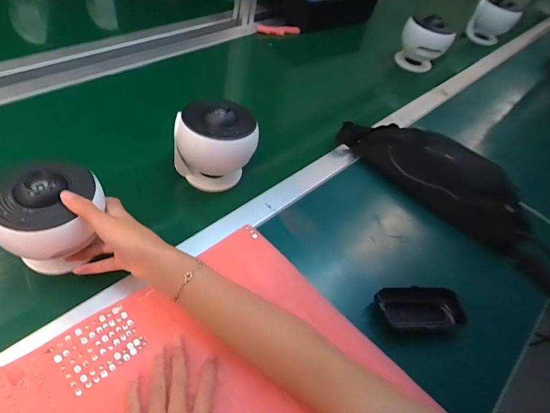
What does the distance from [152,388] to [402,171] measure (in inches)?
19.50

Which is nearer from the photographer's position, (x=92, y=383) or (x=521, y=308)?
(x=92, y=383)

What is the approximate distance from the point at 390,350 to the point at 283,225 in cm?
21.6

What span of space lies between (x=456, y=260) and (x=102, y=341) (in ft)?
1.537

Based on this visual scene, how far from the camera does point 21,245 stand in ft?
1.109

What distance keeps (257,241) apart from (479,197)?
0.310 metres

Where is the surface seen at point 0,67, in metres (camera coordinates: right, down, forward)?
(-0.561, -0.285, 0.679)

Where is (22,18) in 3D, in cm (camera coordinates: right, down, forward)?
(-63.4, -47.3, 83.6)

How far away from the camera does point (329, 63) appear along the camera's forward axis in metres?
0.922

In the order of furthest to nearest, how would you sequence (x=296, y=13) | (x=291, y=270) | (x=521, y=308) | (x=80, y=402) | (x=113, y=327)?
(x=296, y=13) > (x=521, y=308) > (x=291, y=270) > (x=113, y=327) > (x=80, y=402)

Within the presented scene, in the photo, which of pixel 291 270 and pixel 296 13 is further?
pixel 296 13

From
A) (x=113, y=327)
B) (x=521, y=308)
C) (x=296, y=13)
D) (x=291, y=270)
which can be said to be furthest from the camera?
(x=296, y=13)

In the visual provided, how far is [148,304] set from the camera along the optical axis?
38.7 centimetres

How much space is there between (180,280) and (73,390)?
14.4 cm

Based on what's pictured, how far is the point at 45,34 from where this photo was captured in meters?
0.876

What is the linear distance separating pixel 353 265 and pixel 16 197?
407 millimetres

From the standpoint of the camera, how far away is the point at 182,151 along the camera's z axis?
1.627 ft

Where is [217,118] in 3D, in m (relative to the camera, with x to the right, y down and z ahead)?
(-0.078, -0.119, 0.478)

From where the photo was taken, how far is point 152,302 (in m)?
0.389

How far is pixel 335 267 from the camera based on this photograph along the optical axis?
49.3cm

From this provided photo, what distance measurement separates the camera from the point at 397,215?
56.7 cm

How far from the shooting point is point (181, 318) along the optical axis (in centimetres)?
38.1
